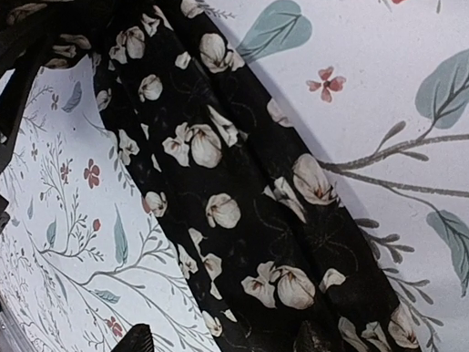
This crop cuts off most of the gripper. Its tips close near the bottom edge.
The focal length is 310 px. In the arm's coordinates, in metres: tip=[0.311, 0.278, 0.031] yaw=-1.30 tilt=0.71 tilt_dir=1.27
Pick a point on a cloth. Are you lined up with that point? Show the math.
Cloth: pixel (275, 257)
Spot straight below the gripper: (247, 317)
Error right in the image ≈ 0.011 m
Error up in the image ≈ 0.026 m
Image right, in the arm's axes = (cos(yaw), sin(yaw)) = (cos(-1.30), sin(-1.30)) = (0.267, -0.964)
Image up, in the arm's axes = (-sin(yaw), cos(yaw)) = (0.964, 0.267)
Move = error right · image right + error up · image up = 0.011 · (0.267, -0.964) + 0.026 · (0.964, 0.267) = (0.028, -0.004) m
Goal = tip + move = (0.311, 0.278) + (0.028, -0.004) = (0.339, 0.274) m
Distance to move = √(0.028² + (-0.004)²) = 0.028 m
Lined up (within 0.02 m)? 0.028 ≥ 0.02, so no
